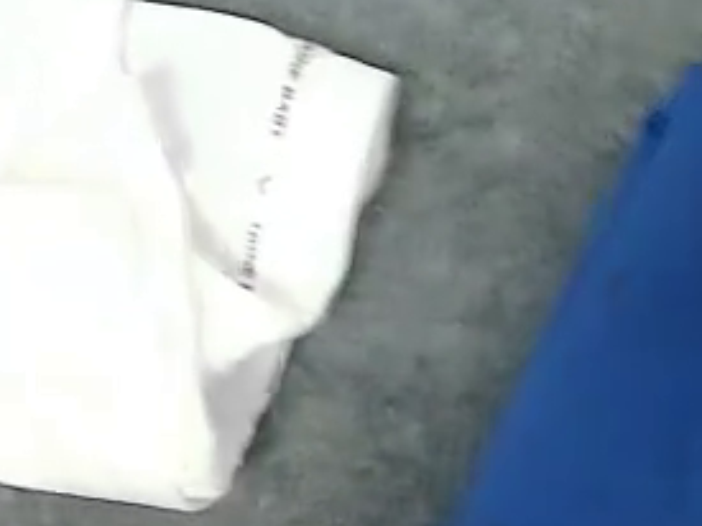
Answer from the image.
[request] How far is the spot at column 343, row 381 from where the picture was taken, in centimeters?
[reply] 30.0 centimeters.
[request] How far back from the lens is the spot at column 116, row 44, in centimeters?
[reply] 29.3 centimeters.
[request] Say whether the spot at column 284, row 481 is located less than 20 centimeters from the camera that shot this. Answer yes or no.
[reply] No.
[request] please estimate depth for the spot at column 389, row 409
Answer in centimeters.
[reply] 30.0 centimeters.
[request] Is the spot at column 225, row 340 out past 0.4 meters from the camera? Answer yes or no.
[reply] No.
